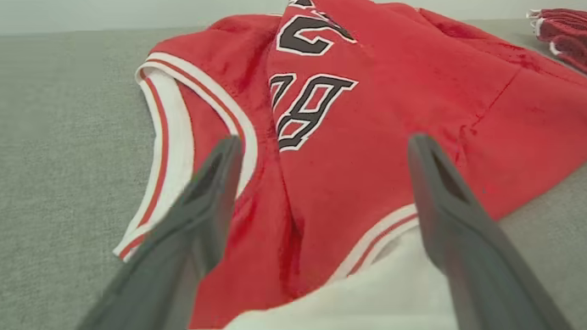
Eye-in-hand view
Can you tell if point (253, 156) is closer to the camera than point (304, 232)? nope
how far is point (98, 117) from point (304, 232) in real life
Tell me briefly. roughly 16.0 cm
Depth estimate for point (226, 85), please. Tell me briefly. 28.3 cm, roughly.
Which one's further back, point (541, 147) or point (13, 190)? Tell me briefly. Point (541, 147) is further.
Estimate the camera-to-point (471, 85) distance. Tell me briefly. Depth: 30.4 cm.
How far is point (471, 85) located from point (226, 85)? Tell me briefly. That's roughly 18.4 cm.
